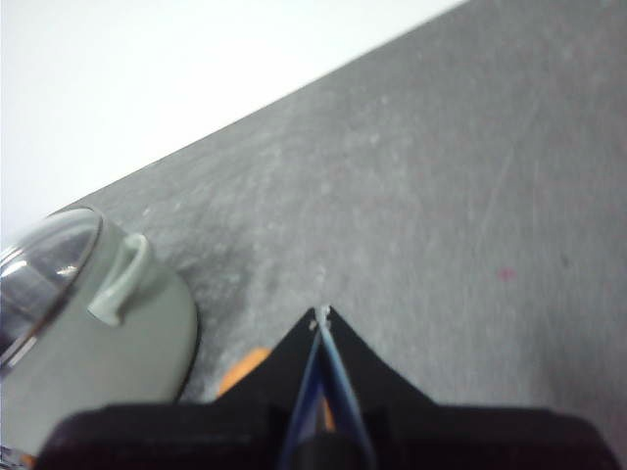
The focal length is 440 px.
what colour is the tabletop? the tabletop is grey.
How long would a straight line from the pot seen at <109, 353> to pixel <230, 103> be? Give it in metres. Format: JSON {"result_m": 0.583}
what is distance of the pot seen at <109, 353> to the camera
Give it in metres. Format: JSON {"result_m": 0.315}
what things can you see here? there's a pot with a clear lid, an orange object partly hidden behind the gripper, and the table they're on.
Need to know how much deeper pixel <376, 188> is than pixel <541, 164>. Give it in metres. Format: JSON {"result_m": 0.091}
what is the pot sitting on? a table
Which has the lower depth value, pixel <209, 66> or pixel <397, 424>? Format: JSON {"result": "pixel <397, 424>"}
